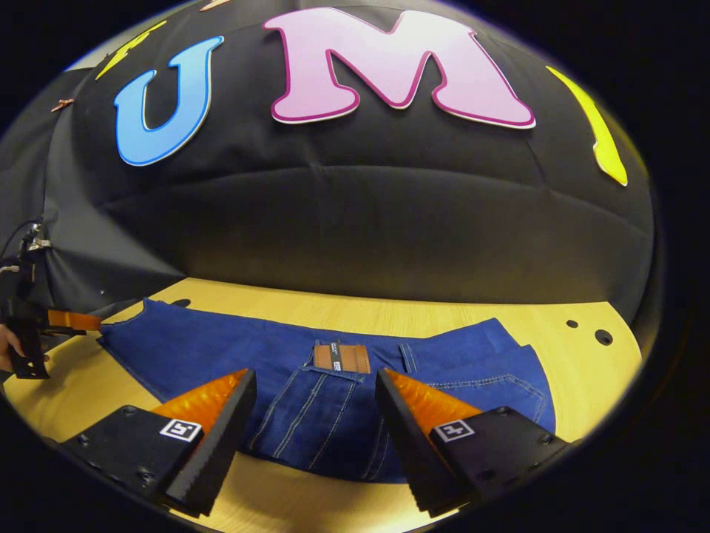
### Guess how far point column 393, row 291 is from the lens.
approximately 40.0 cm

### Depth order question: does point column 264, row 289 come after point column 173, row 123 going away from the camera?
yes

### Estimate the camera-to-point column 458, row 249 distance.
approximately 32.2 cm

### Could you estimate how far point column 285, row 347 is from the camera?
approximately 27.8 cm

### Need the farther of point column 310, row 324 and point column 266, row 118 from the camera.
point column 310, row 324

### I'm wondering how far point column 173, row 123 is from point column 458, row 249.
approximately 51.6 cm

